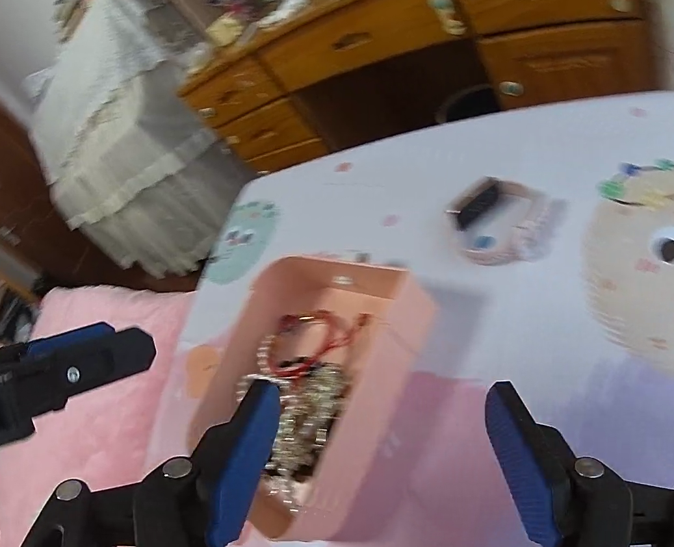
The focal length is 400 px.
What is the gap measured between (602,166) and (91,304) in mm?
1326

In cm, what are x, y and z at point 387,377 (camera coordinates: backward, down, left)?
(-23.0, 6.1, -2.9)

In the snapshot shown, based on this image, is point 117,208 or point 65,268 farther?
point 65,268

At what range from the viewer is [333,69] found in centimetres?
85.5

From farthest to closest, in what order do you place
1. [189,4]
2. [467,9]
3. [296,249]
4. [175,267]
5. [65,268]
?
[65,268] → [175,267] → [189,4] → [467,9] → [296,249]

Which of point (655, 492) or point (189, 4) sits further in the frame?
point (189, 4)

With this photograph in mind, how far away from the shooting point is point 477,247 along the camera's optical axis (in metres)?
0.268

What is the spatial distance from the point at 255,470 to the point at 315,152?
1122 millimetres

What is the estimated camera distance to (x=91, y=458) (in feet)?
2.298

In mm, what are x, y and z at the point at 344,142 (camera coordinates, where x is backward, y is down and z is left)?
(-1123, -379, -17)

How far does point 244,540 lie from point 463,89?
1178 mm

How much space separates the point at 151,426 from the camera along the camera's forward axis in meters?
0.620

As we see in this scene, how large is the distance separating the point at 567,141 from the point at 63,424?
1.239m

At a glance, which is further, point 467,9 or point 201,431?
point 467,9

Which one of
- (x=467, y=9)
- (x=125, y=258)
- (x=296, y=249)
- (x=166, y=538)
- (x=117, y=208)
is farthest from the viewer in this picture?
(x=125, y=258)

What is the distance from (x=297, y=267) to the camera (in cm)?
31.0

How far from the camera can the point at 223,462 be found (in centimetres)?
7.8

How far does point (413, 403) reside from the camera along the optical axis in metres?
0.236

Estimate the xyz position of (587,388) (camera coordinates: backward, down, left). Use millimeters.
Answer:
(-178, 61, -133)

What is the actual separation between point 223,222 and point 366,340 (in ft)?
3.986

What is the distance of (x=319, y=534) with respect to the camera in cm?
20.3

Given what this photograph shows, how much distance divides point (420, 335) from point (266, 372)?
0.131 metres

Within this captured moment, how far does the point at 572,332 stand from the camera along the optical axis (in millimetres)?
200
